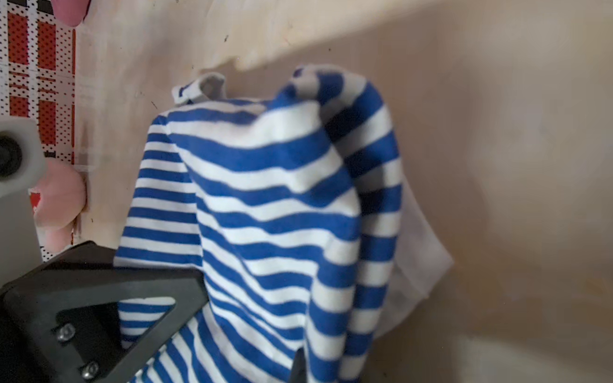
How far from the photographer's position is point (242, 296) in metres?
0.122

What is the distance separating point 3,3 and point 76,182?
297 millimetres

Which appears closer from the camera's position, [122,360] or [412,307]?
[412,307]

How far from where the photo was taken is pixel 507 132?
0.070m

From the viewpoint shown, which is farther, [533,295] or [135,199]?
[135,199]

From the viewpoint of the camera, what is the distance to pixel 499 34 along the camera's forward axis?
72 millimetres

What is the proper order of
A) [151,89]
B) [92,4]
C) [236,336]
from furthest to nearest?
[92,4]
[151,89]
[236,336]

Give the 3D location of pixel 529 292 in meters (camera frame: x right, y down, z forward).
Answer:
(0.050, 0.021, 0.068)

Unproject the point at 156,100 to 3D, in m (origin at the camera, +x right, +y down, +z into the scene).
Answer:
(-0.113, -0.064, 0.243)

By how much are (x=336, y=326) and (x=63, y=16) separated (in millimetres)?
565

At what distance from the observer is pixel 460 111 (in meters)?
0.078

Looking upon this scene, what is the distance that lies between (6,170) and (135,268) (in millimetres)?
72

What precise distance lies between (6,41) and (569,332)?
2.382 feet

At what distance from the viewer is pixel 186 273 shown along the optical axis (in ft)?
0.487

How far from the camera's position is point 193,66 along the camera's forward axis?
0.196m

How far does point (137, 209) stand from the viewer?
15.6cm

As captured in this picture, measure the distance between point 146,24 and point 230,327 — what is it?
0.242 m

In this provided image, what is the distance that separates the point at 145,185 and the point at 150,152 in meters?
0.015

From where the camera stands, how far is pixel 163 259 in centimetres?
15.3

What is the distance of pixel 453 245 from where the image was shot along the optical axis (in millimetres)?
80

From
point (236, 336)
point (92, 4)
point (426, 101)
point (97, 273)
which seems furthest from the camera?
point (92, 4)

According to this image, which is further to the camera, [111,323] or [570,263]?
[111,323]

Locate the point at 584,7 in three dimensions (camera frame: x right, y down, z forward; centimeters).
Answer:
(5.6, -3.4, 6.1)
